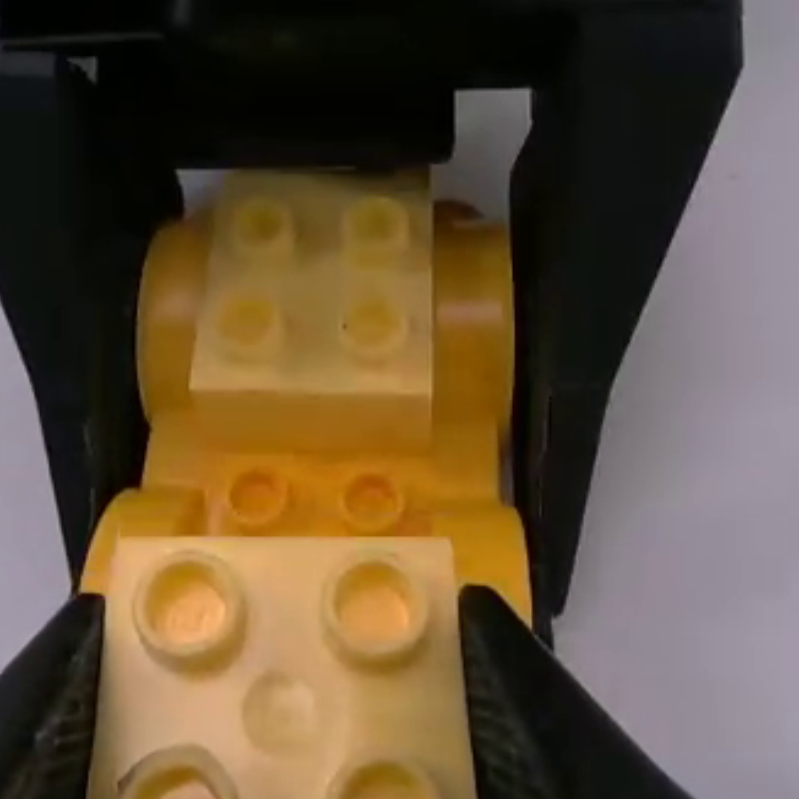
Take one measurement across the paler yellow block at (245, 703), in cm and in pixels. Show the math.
True size ≈ 3.1 cm
Endpoints: (99, 703), (464, 703)
Apparent size = 464 - 99 = 365 px
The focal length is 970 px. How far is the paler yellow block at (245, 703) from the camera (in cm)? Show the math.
Depth = focal length * true size / apparent size = 970 * 3.1 / 365 = 8.2 cm
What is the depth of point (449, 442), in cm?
12.7
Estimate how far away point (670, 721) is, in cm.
13.2
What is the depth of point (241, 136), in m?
0.15
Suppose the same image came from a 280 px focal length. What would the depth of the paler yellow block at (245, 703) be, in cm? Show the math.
Depth = focal length * true size / apparent size = 280 * 3.1 / 365 = 2.4 cm
